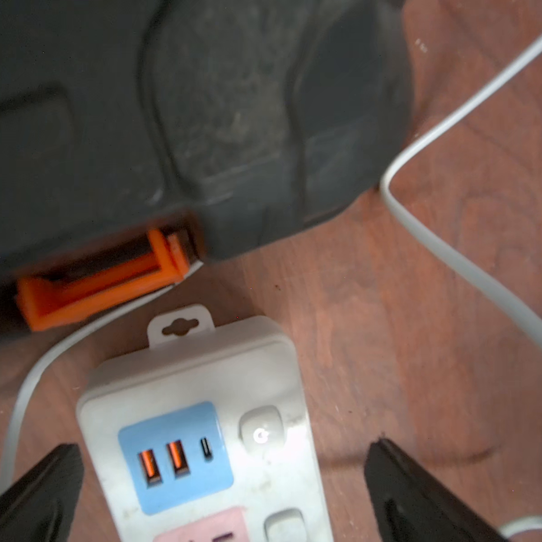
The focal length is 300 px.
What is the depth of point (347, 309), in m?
0.136
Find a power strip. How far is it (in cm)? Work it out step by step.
Pixel: (192, 414)
Edge pixels: (91, 457), (307, 414)
Apparent size = √((307 − 91)² + (457 − 414)²) = 220 px
Physical size ≈ 8.0 cm
Distance = focal length × physical size ÷ apparent size = 300 × 8.0 ÷ 220 = 10.9 cm
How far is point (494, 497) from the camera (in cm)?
16.7
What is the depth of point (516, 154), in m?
0.134
